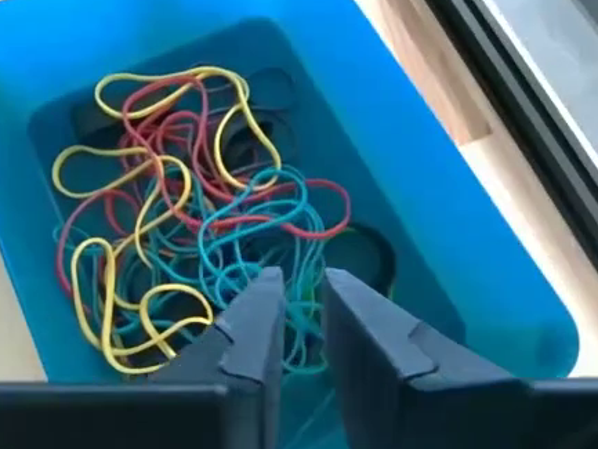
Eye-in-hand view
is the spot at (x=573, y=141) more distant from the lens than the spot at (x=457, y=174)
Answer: yes
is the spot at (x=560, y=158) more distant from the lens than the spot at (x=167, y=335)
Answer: yes
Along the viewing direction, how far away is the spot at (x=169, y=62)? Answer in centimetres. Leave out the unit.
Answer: 26.5
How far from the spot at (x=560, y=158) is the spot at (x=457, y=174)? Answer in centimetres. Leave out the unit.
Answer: 9.8
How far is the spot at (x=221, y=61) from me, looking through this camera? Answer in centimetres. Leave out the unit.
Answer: 27.0
